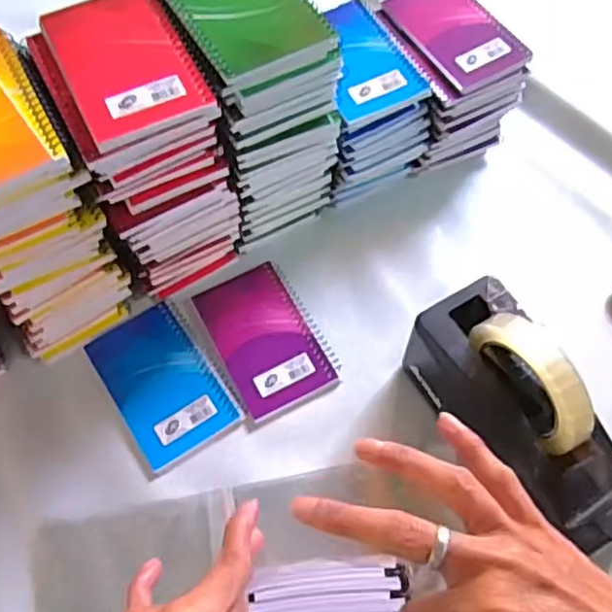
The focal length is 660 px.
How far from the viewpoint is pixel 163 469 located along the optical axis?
20.62 inches

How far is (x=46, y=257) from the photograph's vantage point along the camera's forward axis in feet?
1.604

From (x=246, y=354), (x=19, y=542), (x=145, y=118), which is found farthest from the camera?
(x=246, y=354)

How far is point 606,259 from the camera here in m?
0.620

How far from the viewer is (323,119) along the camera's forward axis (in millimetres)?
512

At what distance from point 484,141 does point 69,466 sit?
0.489m

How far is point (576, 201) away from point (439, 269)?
167 mm

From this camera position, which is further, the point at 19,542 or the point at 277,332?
the point at 277,332

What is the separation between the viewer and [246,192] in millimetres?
544

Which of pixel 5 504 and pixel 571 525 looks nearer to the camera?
pixel 571 525

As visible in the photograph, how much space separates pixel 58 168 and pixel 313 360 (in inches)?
10.20

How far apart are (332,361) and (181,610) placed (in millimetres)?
315

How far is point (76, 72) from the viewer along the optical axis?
0.442 metres

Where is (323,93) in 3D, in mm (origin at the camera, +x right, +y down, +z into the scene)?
(13, -158, 492)

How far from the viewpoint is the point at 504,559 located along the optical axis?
26.7cm

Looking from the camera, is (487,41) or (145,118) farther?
(487,41)

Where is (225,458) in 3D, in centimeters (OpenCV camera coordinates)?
(-6.4, 12.2, 52.9)

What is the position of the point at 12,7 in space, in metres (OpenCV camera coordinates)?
(-0.360, -0.366, 0.811)

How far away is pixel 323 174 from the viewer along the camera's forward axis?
23.22 inches

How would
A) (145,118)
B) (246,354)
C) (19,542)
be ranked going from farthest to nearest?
(246,354) > (19,542) > (145,118)

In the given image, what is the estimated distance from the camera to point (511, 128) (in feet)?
2.280

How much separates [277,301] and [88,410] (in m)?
0.185
